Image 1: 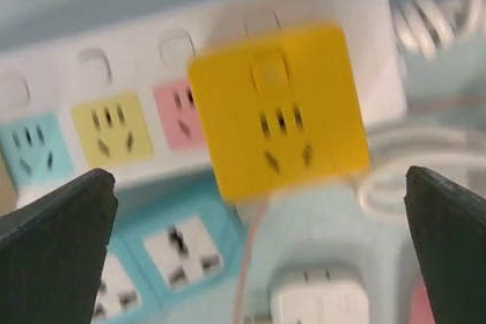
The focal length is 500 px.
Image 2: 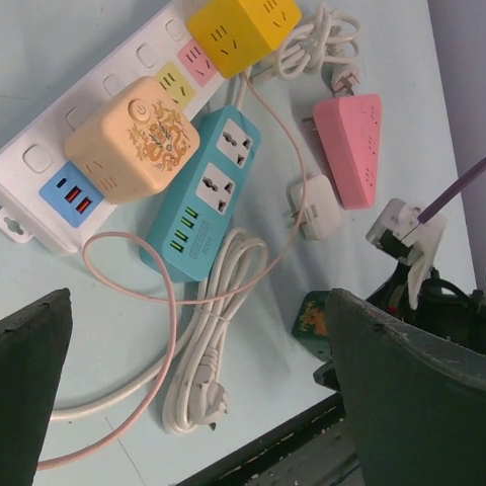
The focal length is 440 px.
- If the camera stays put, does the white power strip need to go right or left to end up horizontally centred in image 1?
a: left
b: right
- b
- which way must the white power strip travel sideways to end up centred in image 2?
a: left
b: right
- b
